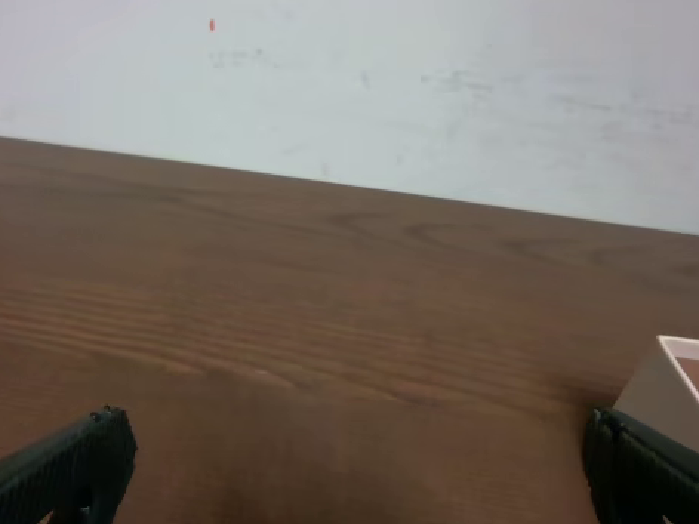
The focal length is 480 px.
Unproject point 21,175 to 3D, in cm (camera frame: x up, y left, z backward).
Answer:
(9.6, 36.3, -53.2)

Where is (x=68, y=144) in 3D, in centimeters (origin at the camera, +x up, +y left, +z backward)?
(15.1, 35.9, -61.5)

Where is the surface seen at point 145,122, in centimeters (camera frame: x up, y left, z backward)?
(17.2, 25.0, -59.0)

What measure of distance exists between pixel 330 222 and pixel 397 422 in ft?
0.871

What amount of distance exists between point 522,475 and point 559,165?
1.347 ft

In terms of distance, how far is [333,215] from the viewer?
0.537 m

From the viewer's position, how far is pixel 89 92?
578 mm

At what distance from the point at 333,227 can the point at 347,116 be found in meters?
0.144

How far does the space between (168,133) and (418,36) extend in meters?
0.320

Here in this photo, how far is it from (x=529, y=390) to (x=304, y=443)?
0.168 m

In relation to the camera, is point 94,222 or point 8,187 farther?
point 8,187

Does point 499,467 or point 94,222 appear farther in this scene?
point 94,222

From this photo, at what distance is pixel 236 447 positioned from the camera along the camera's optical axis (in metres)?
0.276

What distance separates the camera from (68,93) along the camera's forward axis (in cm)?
58.0

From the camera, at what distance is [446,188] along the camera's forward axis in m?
0.604

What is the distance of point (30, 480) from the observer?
6.9 cm

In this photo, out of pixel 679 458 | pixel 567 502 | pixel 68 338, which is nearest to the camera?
pixel 679 458

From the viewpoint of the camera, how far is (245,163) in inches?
23.95

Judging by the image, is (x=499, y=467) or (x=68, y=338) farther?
(x=68, y=338)

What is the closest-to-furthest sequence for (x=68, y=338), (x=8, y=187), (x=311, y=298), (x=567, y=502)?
1. (x=567, y=502)
2. (x=68, y=338)
3. (x=311, y=298)
4. (x=8, y=187)

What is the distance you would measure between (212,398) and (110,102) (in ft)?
1.456

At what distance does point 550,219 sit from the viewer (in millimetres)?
594

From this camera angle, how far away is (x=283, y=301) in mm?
397
